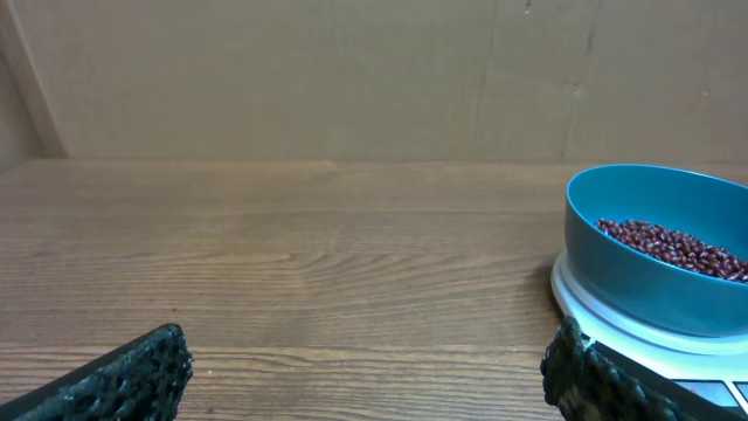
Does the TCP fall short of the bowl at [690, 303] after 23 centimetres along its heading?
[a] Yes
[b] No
[b]
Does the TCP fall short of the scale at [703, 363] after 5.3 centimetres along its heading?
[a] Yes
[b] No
[a]
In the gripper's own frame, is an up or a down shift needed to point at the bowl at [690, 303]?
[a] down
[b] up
[a]
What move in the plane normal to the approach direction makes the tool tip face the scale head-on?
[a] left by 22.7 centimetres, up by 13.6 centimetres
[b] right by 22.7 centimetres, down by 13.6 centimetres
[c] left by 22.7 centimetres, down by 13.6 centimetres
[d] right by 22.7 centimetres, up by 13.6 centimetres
[b]
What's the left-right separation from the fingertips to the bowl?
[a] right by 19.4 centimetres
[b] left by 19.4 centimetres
[a]
